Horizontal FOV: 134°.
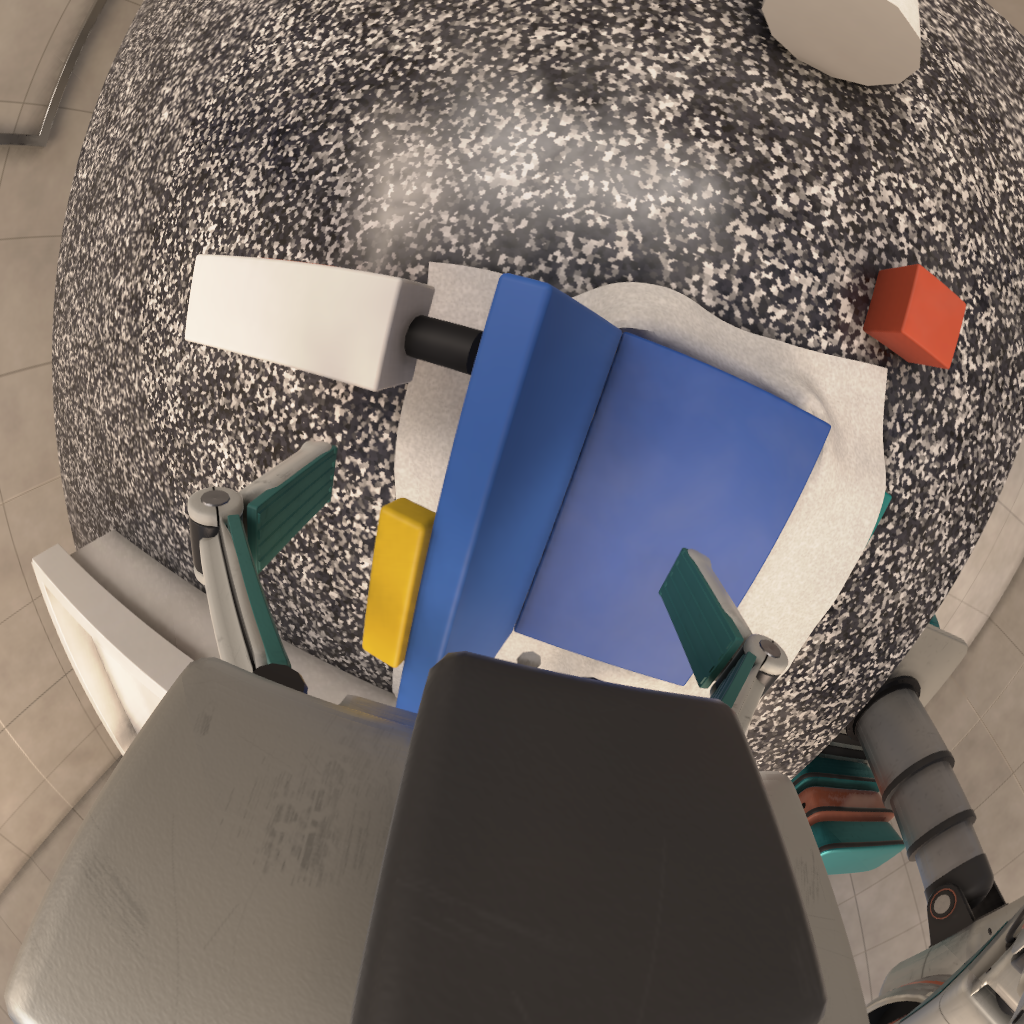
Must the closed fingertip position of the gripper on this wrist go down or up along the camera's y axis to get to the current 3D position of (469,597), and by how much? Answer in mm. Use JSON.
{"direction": "down", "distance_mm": 23}

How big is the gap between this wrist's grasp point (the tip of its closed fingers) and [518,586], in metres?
0.063

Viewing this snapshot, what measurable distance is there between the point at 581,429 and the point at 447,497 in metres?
0.107

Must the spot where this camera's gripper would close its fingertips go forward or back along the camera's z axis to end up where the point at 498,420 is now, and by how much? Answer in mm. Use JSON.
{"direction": "back", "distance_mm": 67}

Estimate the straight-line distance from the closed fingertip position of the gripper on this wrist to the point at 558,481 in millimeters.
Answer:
44

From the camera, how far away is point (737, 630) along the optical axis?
126 millimetres

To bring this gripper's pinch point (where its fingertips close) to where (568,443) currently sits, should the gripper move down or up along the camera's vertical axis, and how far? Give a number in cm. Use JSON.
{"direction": "up", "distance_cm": 3.4}

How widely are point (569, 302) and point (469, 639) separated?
12.6 cm

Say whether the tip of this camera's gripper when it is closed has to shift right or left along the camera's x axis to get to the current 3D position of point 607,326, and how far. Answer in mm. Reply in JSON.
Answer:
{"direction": "right", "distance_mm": 40}

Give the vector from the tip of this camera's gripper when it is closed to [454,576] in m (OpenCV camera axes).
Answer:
(-0.015, 0.014, -0.047)

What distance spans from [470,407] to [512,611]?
161 millimetres

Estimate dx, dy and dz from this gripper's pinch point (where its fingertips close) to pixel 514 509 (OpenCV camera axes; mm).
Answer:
(2, -5, -27)

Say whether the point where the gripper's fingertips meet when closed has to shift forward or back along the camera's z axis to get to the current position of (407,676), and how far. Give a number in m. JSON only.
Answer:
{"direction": "back", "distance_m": 0.024}

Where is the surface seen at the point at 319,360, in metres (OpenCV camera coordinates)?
(-0.082, -0.065, 0.168)

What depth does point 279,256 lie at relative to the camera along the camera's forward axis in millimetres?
278

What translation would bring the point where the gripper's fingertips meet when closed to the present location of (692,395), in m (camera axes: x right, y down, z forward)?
(0.095, -0.065, 0.036)

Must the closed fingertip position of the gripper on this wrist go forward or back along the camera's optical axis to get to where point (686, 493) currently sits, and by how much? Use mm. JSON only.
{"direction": "forward", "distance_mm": 56}

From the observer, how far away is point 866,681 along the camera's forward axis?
31.2 centimetres

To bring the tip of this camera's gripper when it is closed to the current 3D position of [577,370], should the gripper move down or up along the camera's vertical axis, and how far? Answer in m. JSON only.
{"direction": "up", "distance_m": 0.054}

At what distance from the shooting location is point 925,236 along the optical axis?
0.171 meters
